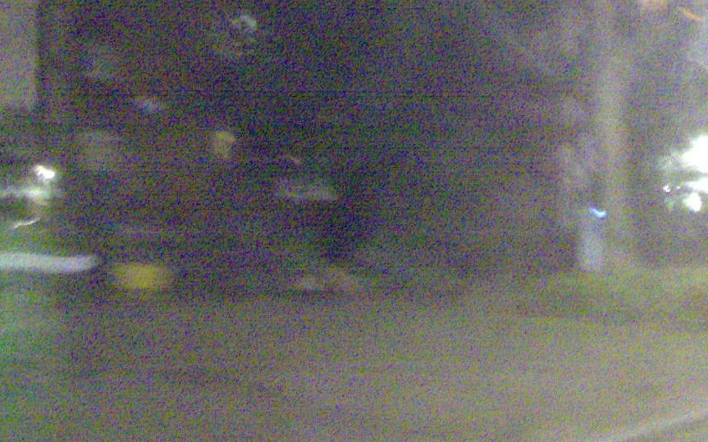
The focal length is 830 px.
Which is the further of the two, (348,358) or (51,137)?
(51,137)

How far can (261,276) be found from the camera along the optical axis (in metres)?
16.8

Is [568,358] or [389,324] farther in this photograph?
[389,324]

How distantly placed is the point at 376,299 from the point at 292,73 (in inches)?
157

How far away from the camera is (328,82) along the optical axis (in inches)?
555

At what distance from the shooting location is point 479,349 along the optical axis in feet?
30.5

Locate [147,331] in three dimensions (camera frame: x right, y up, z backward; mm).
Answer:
(-2554, -1323, -10434)

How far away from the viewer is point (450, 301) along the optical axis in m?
13.3

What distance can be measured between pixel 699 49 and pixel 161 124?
2563 cm

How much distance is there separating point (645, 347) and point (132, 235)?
1517cm

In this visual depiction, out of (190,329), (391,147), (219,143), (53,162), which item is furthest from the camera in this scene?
(53,162)

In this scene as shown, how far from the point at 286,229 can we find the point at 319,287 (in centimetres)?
355

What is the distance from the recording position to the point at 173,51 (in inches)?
743

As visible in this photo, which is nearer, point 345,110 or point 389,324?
point 389,324

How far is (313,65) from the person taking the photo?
1553 cm

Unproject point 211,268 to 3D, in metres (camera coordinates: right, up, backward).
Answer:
(-3.08, -0.99, -18.15)

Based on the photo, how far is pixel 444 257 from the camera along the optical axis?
1699cm

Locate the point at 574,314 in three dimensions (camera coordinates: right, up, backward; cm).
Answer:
(314, -128, -1166)

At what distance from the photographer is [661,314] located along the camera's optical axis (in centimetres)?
1119

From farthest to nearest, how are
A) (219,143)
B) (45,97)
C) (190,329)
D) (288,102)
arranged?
(45,97), (219,143), (288,102), (190,329)

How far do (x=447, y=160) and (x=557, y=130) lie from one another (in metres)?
4.23

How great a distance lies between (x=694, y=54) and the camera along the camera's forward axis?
34713 mm

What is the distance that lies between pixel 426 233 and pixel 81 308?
6718mm
